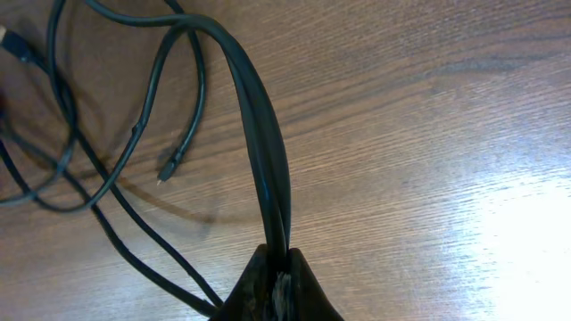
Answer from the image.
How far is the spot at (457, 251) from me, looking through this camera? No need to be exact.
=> 0.21 metres
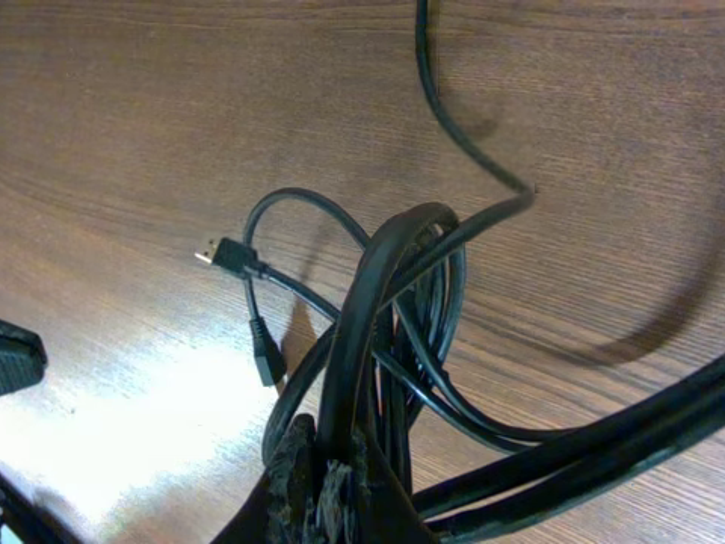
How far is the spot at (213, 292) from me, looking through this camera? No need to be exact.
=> 0.35 metres
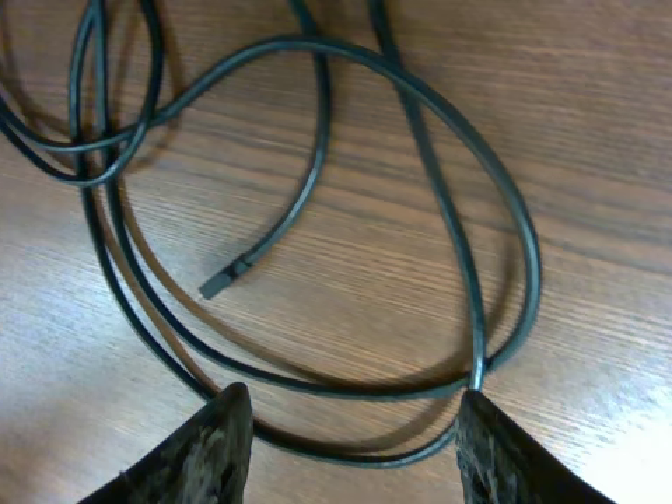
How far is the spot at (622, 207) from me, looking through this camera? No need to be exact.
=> 0.16 metres
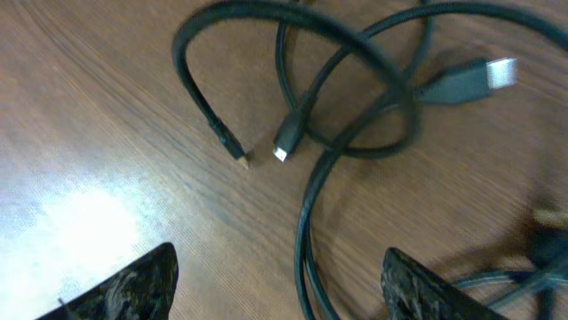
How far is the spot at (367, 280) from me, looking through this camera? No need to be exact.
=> 0.16 metres
